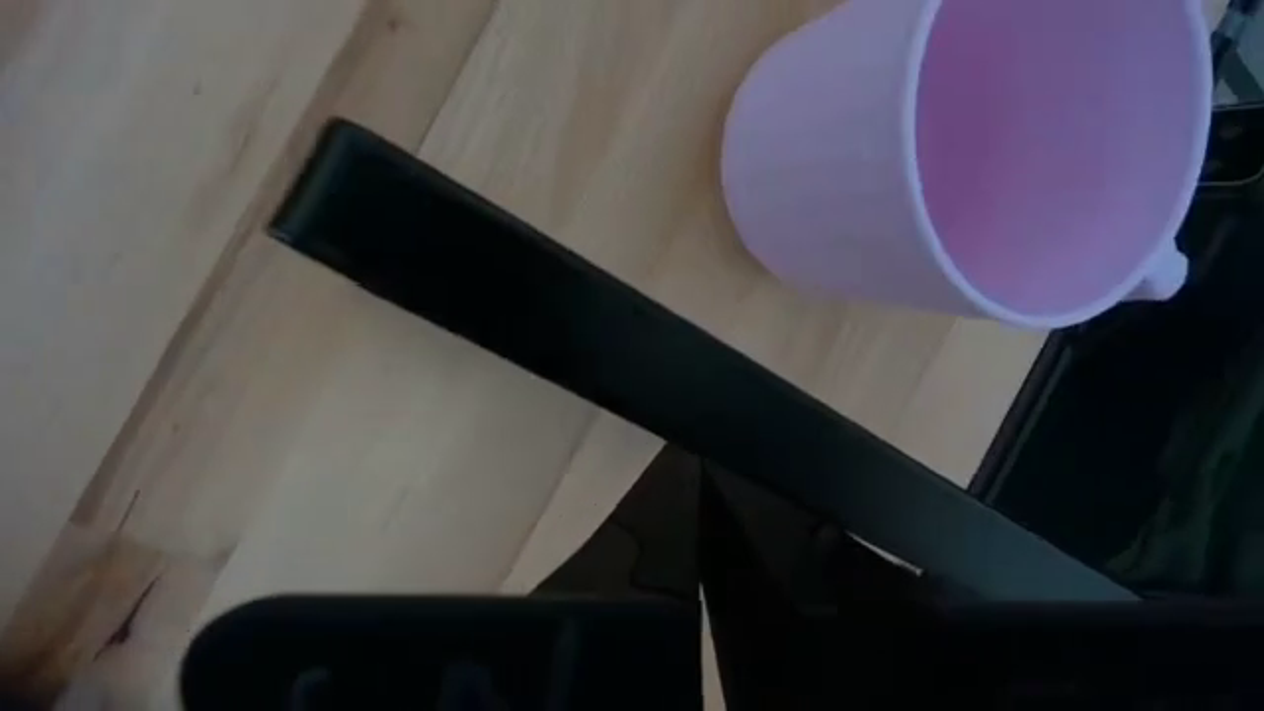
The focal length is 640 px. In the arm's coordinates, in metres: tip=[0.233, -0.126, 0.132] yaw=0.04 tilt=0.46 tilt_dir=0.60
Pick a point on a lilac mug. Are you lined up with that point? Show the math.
Lilac mug: pixel (970, 160)
Going straight down, the gripper lands at: (518, 373)
Error right in the picture ≈ 0.118 m
Error up in the picture ≈ 0.069 m
Picture right, in the arm's axes = (cos(yaw), sin(yaw)) = (cos(0.04), sin(0.04)) = (0.999, 0.040)
Picture up, in the arm's axes = (-sin(yaw), cos(yaw)) = (-0.040, 0.999)
Move = error right * picture right + error up * picture up = 0.118 * (0.999, 0.040) + 0.069 * (-0.040, 0.999) = (0.115, 0.074) m
Target = tip + move = (0.233, -0.126) + (0.115, 0.074) = (0.348, -0.052) m
Distance to move = sqrt(0.115^2 + 0.074^2) = 0.137 m
Lined up (within 0.02 m)? 0.137 >= 0.02, so no
